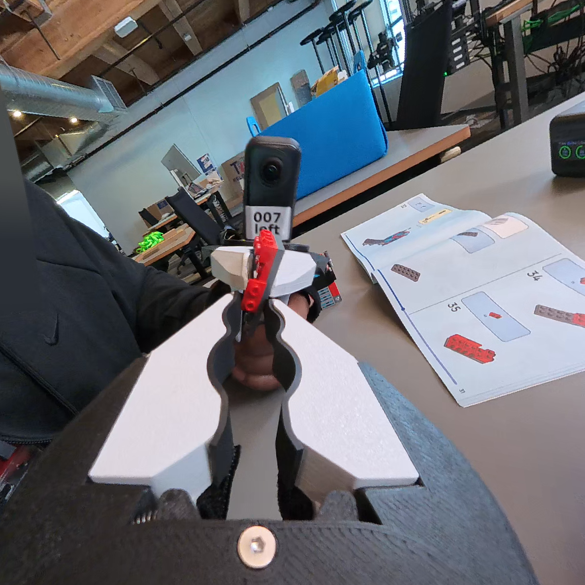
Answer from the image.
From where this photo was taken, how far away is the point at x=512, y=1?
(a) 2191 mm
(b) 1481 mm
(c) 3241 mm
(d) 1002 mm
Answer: (a) 2191 mm
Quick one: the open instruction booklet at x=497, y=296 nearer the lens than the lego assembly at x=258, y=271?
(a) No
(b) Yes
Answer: (a) No
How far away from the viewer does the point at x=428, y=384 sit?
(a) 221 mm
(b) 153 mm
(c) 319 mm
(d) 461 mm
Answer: (a) 221 mm
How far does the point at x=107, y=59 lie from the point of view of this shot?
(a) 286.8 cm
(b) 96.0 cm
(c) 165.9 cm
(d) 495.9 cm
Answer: (d) 495.9 cm
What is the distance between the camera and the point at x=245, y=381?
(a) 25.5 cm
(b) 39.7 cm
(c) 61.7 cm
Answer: (a) 25.5 cm
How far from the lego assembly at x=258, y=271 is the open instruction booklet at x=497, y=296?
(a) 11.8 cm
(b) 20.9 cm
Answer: (b) 20.9 cm
